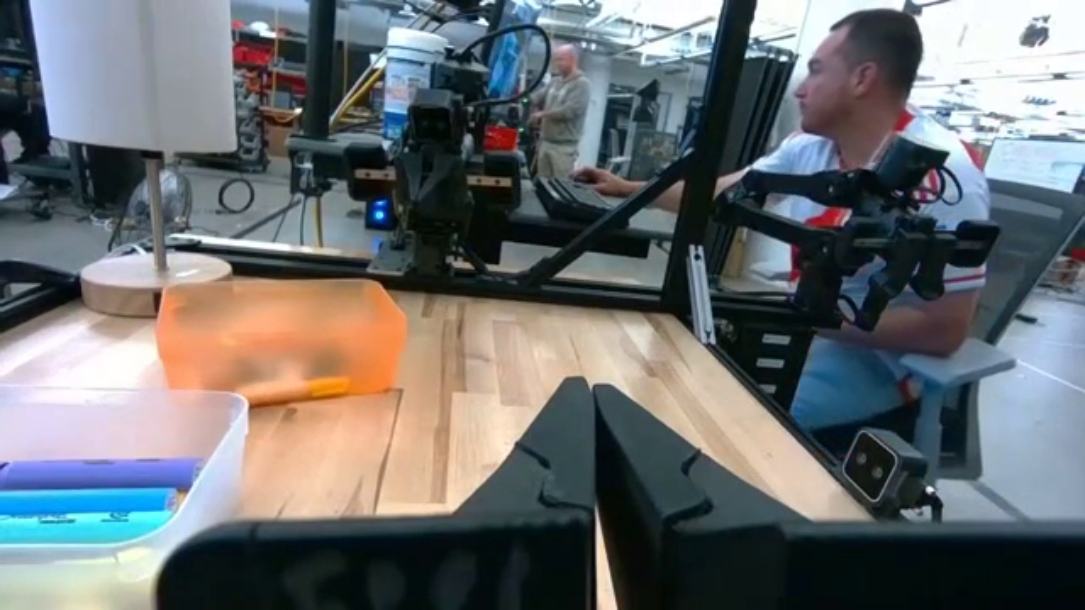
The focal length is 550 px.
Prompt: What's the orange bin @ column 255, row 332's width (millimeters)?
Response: 84 millimeters

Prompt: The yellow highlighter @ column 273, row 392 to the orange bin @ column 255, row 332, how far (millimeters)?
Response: 49 millimeters

